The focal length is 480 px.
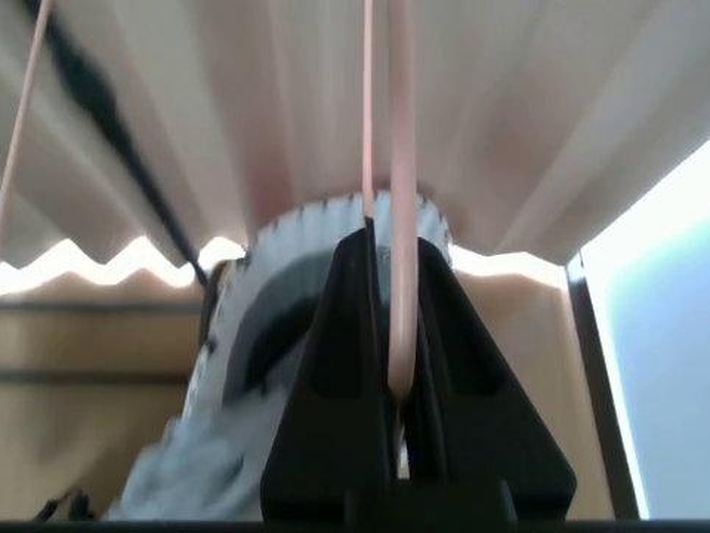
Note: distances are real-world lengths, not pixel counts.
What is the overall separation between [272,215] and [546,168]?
517 mm

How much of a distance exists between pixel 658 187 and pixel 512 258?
1.277 feet

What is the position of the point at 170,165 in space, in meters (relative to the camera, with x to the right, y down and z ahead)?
(-0.319, -0.176, 0.833)

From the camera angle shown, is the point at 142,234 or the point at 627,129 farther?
the point at 142,234

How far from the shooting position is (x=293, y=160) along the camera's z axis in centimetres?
80.9

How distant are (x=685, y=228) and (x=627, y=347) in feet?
0.933

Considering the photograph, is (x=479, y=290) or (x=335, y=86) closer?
(x=335, y=86)

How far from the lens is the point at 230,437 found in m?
0.625

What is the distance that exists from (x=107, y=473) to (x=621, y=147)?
115.8 centimetres

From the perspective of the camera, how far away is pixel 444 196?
3.010ft

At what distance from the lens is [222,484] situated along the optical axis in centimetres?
57.0

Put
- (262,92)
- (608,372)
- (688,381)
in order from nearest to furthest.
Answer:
(262,92) → (688,381) → (608,372)

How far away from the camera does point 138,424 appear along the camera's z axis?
103.1 centimetres

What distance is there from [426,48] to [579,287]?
0.813 m

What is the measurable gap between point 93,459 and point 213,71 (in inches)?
33.20

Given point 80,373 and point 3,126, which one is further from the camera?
point 80,373

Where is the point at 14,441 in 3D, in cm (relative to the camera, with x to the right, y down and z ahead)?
(-72.3, 37.2, 100.4)

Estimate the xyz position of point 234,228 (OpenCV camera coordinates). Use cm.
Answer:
(-25.4, -8.0, 102.1)

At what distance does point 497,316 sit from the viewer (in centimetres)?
119.7

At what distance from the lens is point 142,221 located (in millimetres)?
933

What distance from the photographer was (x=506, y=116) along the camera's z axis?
27.71 inches

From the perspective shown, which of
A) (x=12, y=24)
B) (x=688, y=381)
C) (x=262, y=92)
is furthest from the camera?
(x=688, y=381)

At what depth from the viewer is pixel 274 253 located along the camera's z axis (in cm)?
75.6
